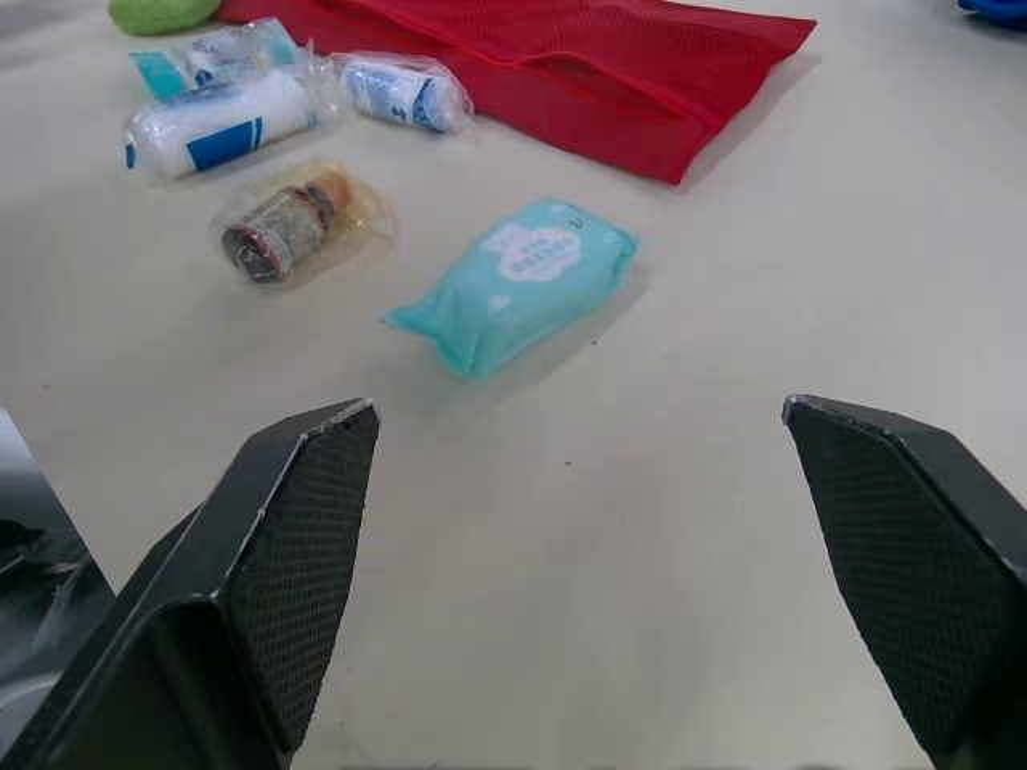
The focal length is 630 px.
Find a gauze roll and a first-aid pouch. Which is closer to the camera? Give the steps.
Gauze roll: at (183, 135), depth ≈ 30.0 cm
First-aid pouch: at (548, 265), depth ≈ 22.5 cm
Depths: 22.5 < 30.0
Answer: first-aid pouch
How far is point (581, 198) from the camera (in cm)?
28.9
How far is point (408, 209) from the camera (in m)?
0.28
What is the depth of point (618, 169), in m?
0.30
